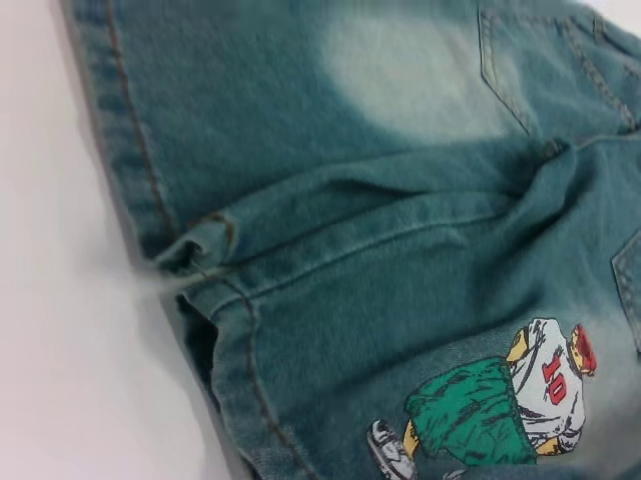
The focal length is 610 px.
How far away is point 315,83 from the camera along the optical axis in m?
0.298

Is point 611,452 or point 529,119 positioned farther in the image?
point 529,119

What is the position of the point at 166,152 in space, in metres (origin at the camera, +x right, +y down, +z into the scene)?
(-0.056, -0.035, 0.234)

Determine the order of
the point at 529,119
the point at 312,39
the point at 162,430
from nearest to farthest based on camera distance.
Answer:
the point at 162,430 < the point at 312,39 < the point at 529,119

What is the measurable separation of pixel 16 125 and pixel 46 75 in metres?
0.025

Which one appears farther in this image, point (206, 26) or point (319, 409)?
point (206, 26)

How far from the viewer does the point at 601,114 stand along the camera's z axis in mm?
435

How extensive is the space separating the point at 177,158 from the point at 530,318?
18.2cm

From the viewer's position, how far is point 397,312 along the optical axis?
10.20 inches

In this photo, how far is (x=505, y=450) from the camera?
0.258 metres

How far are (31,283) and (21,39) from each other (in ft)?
0.308

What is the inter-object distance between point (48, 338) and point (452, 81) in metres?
0.269

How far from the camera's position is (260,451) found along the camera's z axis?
0.204 m

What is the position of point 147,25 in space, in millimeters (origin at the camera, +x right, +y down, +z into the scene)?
(-69, -90, 254)

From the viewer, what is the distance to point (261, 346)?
0.217 m

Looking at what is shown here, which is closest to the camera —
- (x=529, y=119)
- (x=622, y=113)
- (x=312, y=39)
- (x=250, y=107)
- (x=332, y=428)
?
(x=332, y=428)

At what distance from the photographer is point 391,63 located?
337mm

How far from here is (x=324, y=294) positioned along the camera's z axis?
24.0 cm

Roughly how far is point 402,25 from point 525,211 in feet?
0.439

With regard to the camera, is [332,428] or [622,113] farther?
[622,113]

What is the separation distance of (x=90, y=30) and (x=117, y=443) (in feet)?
0.511

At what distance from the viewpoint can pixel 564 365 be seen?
0.297 m

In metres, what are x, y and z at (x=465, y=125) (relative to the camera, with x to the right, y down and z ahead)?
(0.086, -0.067, 0.349)
